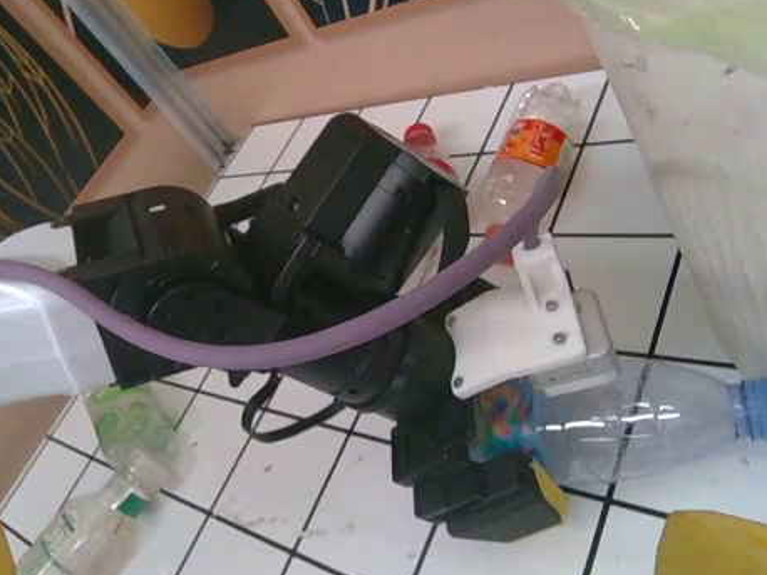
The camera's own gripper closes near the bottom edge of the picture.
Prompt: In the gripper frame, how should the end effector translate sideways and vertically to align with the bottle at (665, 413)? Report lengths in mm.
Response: right by 188 mm / down by 141 mm

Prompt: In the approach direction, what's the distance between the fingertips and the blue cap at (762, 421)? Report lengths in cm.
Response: about 20.1 cm

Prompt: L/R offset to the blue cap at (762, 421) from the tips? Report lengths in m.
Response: right by 0.220 m

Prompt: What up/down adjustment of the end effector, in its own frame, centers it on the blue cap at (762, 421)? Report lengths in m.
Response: down by 0.125 m

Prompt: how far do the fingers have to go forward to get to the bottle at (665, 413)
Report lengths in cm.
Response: about 23.0 cm

